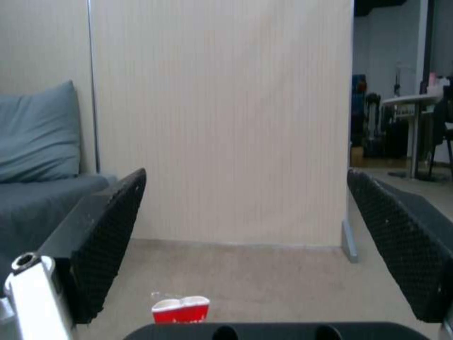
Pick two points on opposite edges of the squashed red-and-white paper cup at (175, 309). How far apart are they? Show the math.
Actual size ≈ 14.1 cm
Edge pixels: (151, 310), (207, 309)
Size in the image = √((207 − 151)² + (310 − 309)²) = 56 px
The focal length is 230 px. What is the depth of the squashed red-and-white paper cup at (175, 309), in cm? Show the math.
Depth = focal length × actual size ÷ size in the image = 230 × 14.1 ÷ 56 = 57.9 cm
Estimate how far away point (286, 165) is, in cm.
116.6
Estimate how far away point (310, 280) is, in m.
0.936
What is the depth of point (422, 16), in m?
4.642
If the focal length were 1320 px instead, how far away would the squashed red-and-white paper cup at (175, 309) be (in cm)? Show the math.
Depth = focal length × actual size ÷ size in the image = 1320 × 14.1 ÷ 56 = 332.4 cm
